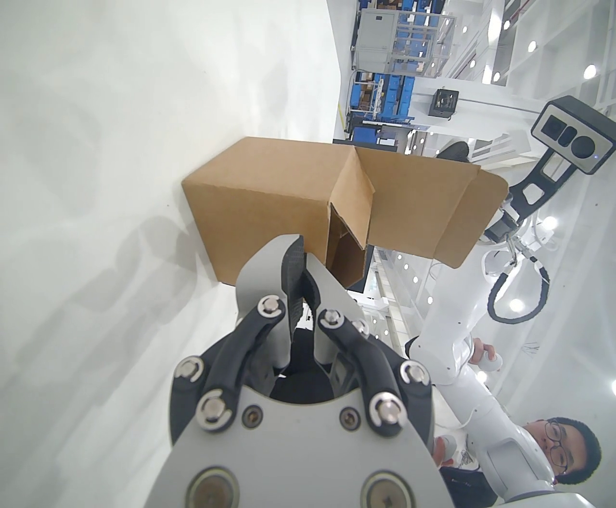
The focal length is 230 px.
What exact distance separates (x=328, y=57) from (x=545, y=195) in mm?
375

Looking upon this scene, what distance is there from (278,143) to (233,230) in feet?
0.234

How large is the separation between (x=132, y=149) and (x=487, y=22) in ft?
27.622

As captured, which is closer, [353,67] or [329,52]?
[329,52]

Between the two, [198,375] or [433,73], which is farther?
[433,73]

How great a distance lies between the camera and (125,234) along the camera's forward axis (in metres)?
0.093

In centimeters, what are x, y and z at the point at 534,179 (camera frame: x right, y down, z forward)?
(24.7, -8.2, 22.5)

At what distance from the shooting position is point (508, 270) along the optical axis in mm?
238

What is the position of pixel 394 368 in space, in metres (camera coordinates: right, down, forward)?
(0.029, 0.035, 0.071)

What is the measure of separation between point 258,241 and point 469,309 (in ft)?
1.202

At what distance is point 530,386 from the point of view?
4760 mm

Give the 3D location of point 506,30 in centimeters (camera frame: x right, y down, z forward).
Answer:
(476.4, -525.8, 455.8)

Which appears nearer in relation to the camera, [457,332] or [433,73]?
[457,332]

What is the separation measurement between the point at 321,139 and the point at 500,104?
8096 millimetres

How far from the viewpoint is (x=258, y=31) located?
0.161 metres

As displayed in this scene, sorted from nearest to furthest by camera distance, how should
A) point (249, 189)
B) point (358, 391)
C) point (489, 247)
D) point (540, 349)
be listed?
1. point (358, 391)
2. point (249, 189)
3. point (489, 247)
4. point (540, 349)

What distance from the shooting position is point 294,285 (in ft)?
0.358

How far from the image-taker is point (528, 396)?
4.757 meters

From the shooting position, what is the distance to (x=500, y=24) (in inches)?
178.20

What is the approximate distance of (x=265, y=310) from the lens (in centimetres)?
8.4

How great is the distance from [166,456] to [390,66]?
7376mm

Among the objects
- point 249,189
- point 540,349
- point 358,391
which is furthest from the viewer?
point 540,349

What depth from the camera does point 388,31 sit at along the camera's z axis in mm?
4538
